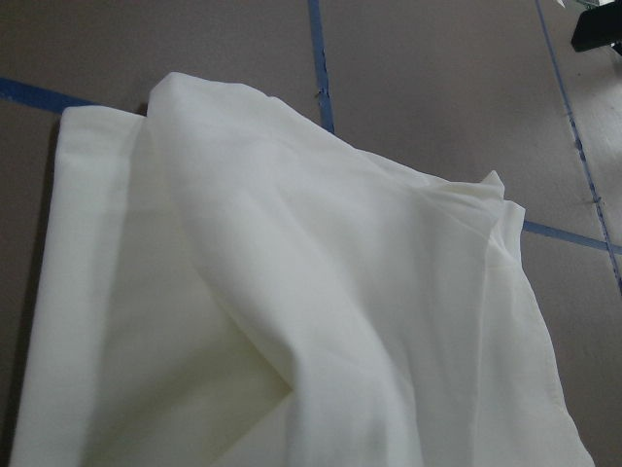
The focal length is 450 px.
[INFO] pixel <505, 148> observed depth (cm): 43
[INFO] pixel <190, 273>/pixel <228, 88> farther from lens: pixel <228, 88>
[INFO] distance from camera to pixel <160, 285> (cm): 18
